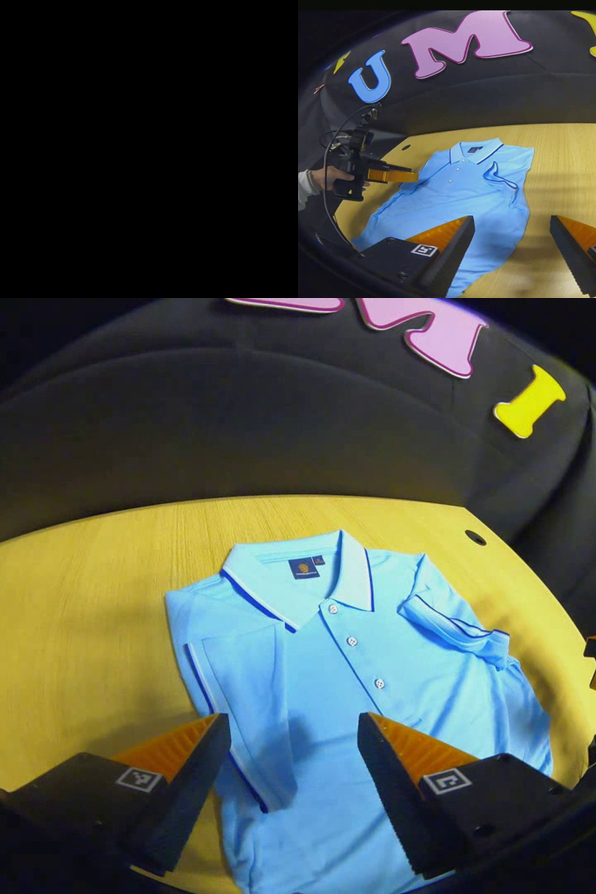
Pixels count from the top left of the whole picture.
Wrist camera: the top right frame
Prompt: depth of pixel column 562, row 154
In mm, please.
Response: 276 millimetres

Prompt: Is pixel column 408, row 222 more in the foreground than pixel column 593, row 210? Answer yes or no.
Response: no

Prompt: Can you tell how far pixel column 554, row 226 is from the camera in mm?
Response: 88 millimetres

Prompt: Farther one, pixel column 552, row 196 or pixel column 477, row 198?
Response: pixel column 477, row 198

